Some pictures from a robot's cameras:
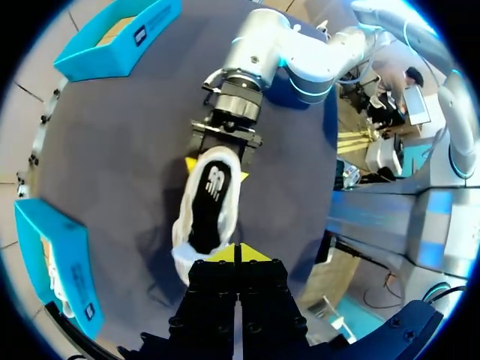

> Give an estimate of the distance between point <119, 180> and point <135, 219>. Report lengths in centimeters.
9.4 cm.
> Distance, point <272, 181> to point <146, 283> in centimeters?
40.8 cm.
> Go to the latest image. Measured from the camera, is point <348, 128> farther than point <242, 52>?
Yes.
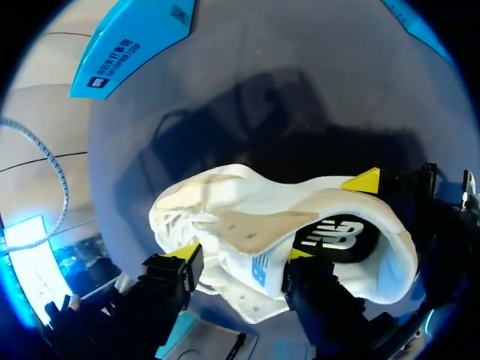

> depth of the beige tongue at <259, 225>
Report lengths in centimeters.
8.6 cm.
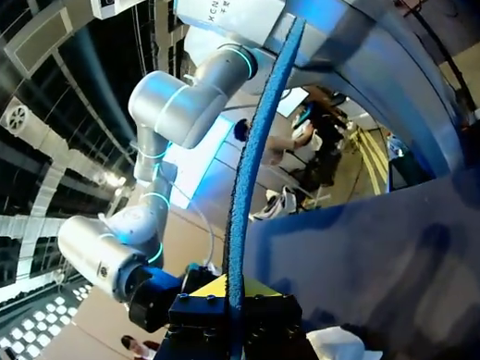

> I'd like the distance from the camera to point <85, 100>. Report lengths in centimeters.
332.9 cm.
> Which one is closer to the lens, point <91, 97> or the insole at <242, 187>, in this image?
The insole at <242, 187>.
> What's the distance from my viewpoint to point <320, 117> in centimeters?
216.4 cm.
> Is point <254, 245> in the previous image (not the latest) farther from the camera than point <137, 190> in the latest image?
No.
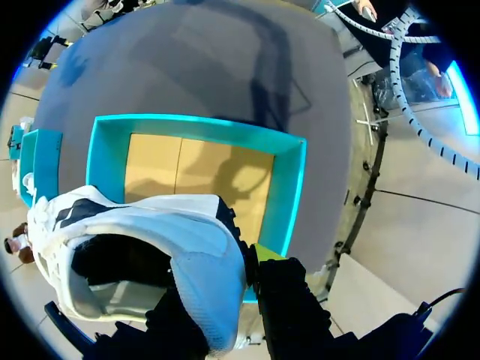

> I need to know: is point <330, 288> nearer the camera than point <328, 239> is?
No.
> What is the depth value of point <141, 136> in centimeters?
32.0 cm.
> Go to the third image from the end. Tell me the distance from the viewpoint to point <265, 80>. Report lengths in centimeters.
15.7 cm.
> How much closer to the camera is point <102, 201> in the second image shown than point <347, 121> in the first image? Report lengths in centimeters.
104.2 cm.
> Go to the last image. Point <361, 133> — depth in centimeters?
119.7 cm.
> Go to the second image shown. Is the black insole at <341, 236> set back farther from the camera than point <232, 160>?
No.
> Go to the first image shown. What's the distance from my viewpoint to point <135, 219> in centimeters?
28.9 cm.
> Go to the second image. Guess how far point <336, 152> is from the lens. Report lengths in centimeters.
14.5 cm.
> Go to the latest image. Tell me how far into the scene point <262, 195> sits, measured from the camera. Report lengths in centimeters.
35.6 cm.
